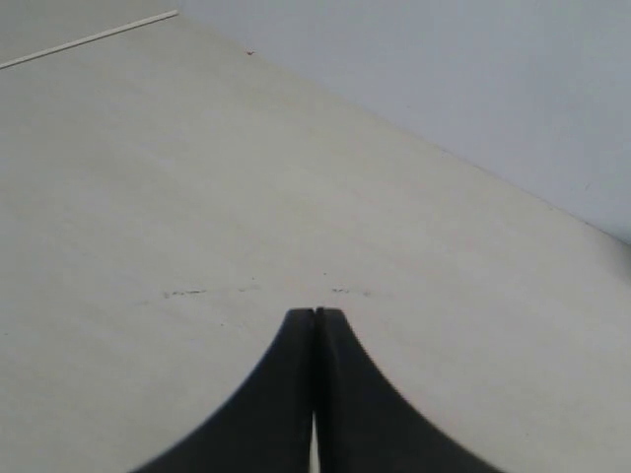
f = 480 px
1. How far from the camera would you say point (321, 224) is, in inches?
~17.1 inches
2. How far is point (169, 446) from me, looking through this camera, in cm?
~24.6 centimetres
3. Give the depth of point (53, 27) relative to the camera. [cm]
~52.3 centimetres
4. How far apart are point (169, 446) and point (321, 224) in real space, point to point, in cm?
~23.2 centimetres
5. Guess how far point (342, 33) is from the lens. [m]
~0.627 metres
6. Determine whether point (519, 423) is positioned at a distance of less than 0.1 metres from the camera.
No
